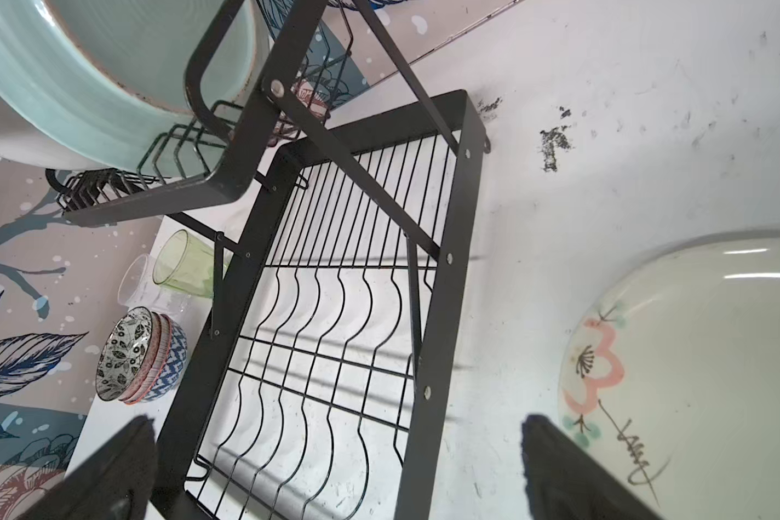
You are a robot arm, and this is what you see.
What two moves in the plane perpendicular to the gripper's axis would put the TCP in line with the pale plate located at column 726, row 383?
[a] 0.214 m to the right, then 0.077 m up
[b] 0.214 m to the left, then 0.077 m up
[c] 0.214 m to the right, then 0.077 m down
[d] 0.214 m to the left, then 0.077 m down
[c]
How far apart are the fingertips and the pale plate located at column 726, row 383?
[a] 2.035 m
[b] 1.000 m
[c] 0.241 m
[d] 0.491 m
[c]
